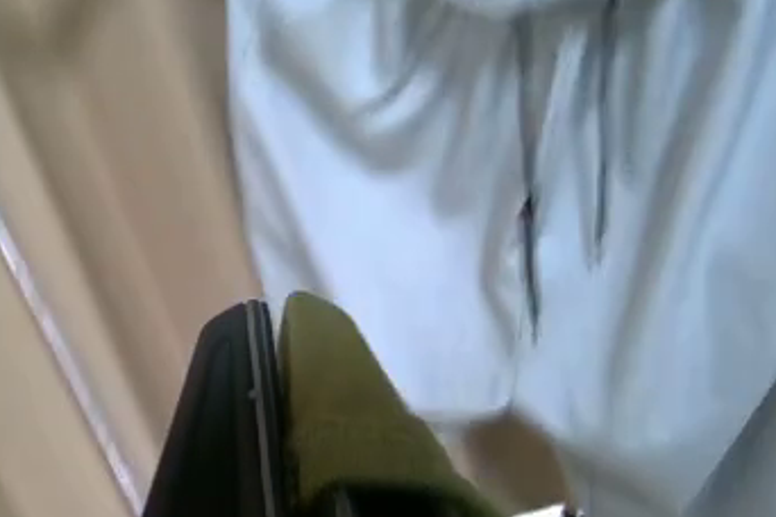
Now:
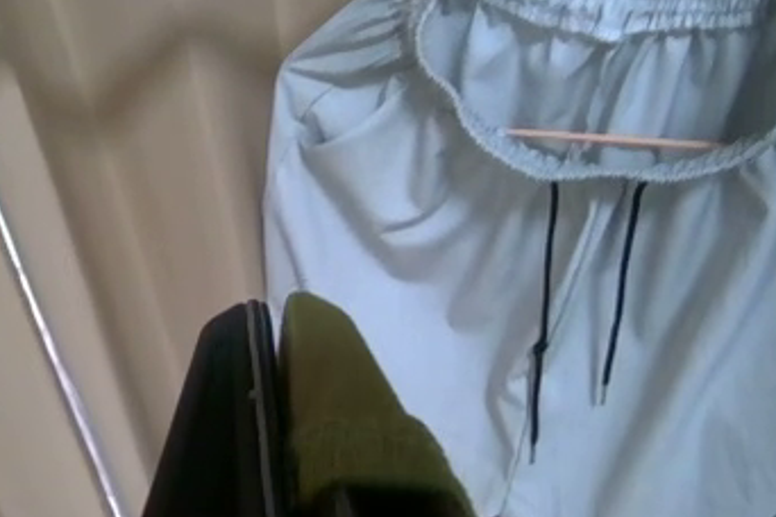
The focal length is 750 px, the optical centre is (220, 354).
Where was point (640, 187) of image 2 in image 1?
[611, 5]
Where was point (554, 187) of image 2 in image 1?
[521, 26]
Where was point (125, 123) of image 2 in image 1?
[80, 47]
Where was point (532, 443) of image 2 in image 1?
[533, 319]
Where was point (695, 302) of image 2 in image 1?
[682, 127]
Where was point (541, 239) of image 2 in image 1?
[514, 90]
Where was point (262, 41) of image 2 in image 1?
out of view
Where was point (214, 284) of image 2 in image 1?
[192, 219]
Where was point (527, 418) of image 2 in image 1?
[525, 292]
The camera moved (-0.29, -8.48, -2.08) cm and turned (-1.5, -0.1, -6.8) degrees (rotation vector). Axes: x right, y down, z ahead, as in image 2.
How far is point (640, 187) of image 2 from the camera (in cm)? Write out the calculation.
Same point in image 1: (611, 5)
Lens distortion: small
Corrected for the turn = (611, 5) rotated by (1.5, 0.1, 6.8) degrees = (658, 30)
Shift in y = 30 − 187 = -157 px
Pixels from centre = 30 − 354 = -324 px
Depth = (focal length × move down − pixels from centre × move ahead) ÷ shift = (750 × (-8.48) − (-324) × (-2.08)) ÷ (-157) = (-6360 − 673.92) ÷ (-157) = -7033.92 ÷ (-157) = 44.8 cm
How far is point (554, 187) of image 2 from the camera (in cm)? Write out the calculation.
Same point in image 1: (521, 26)
Lens distortion: small
Corrected for the turn = (521, 26) rotated by (1.5, 0.1, 6.8) degrees = (564, 41)
Shift in y = 41 − 187 = -146 px
Pixels from centre = 41 − 354 = -313 px
Depth = (focal length × move down − pixels from centre × move ahead) ÷ shift = (750 × (-8.48) − (-313) × (-2.08)) ÷ (-146) = (-6360 − 651.04) ÷ (-146) = -7011.04 ÷ (-146) = 48.0 cm
